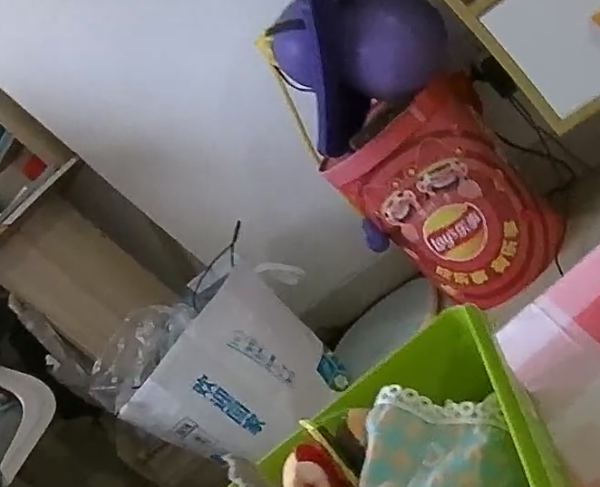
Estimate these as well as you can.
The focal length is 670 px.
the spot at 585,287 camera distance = 0.387m
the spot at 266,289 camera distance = 1.213m
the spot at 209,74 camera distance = 1.252m
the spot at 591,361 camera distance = 0.333m
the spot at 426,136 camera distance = 0.982m
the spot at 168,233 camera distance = 1.462m
